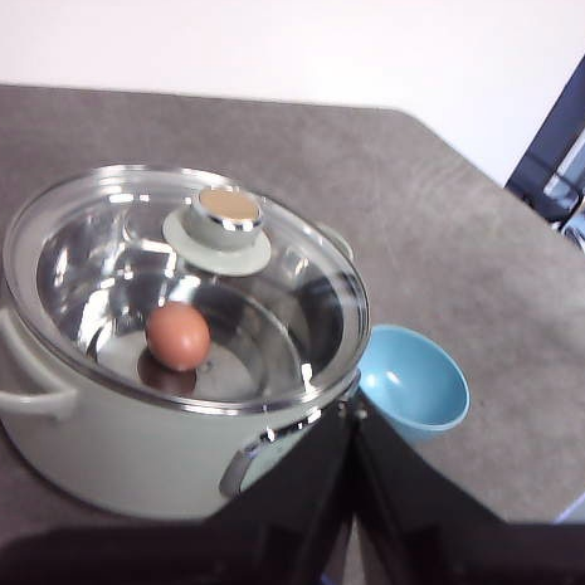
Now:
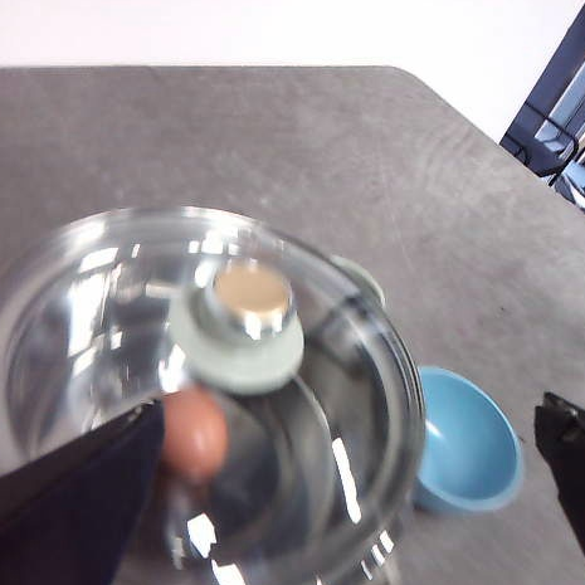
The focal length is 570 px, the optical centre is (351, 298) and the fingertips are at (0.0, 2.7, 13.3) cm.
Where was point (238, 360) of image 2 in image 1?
[217, 255]
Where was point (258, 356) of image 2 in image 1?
[233, 255]
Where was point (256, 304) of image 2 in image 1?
[232, 214]
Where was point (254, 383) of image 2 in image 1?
[230, 273]
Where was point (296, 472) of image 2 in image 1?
[265, 380]
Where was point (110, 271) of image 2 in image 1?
[125, 211]
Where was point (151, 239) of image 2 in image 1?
[158, 190]
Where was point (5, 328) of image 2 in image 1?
[42, 233]
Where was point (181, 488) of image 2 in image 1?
[170, 376]
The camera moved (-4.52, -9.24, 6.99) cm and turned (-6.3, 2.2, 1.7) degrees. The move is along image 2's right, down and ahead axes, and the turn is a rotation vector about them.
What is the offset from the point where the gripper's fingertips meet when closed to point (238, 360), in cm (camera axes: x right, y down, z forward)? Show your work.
In image 1: (217, 255)
Lens distortion: small
Corrected for the turn = (217, 255) rotated by (6.3, -2.2, -1.7) degrees = (189, 195)
Shift in y = 195 - 360 = -165 px
Pixels from centre = 195 - 298 = -103 px
Depth = (focal length · move down - pixels from centre · move ahead) / shift = (570 · (-9.24) - (-103) · 6.99) / (-165) = (-5266.8 - (-719.97)) / (-165) = -4546.83 / (-165) = 27.6 cm
Right of the camera = (x - centre x) · depth / focal length = (238 - 351) · 27.6 / 570 = -5.5 cm
Down from the camera = (y - centre y) · depth / focal length = (360 - 298) · 27.6 / 570 = 3.0 cm
From the fingertips = (right, down, depth) - fingertips = (-5.5, 3.0, 27.6) - (0.0, 2.7, 13.3) = (-5.5, 0.3, 14.3) cm
Is that point where the fingertips would close? no
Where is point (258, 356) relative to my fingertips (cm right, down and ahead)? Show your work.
In image 1: (233, 255)
Lens distortion: small
Corrected for the turn = (233, 255) rotated by (6.3, -2.2, -1.7) degrees = (206, 194)
Shift in y = 194 - 356 = -162 px
Pixels from centre = 194 - 298 = -104 px
Depth = (focal length · move down - pixels from centre · move ahead) / shift = (570 · (-9.24) - (-104) · 6.99) / (-162) = (-5266.8 - (-726.96)) / (-162) = -4539.84 / (-162) = 28.0 cm
Right of the camera = (x - centre x) · depth / focal length = (258 - 351) · 28.0 / 570 = -4.6 cm
Down from the camera = (y - centre y) · depth / focal length = (356 - 298) · 28.0 / 570 = 2.8 cm
From the fingertips = (right, down, depth) - fingertips = (-4.6, 2.8, 28.0) - (0.0, 2.7, 13.3) = (-4.6, 0.1, 14.7) cm
Is that point where the fingertips would close? no
